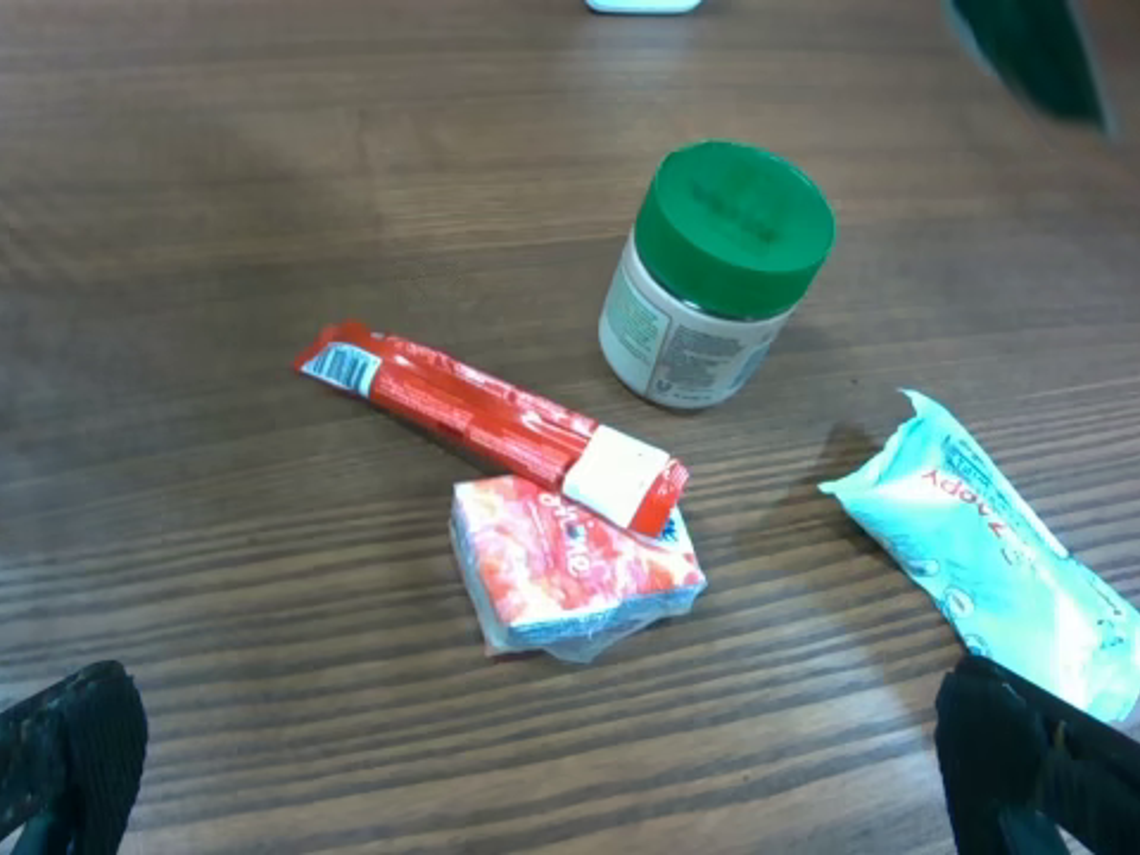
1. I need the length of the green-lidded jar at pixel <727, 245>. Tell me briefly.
around 100 mm
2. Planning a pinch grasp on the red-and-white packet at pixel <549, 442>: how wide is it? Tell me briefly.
It measures about 26 mm.
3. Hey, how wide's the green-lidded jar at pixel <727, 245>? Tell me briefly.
It measures about 62 mm.
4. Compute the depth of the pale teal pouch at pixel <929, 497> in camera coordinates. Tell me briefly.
Roughly 269 mm.
